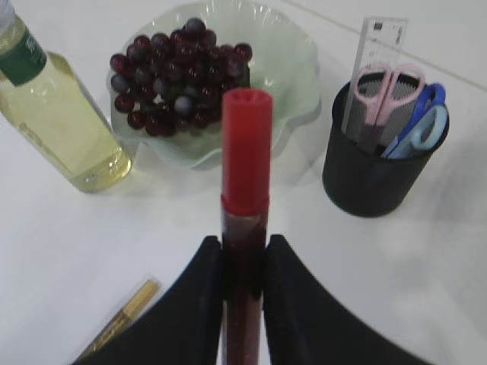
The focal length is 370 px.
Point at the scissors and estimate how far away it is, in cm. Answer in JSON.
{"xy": [381, 104], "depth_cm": 29.6}
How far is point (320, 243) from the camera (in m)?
0.339
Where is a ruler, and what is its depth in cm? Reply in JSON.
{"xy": [383, 34], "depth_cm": 26.0}
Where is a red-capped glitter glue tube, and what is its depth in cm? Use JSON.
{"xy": [247, 106], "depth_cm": 8.9}
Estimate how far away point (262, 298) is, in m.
0.117
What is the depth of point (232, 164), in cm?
9.6
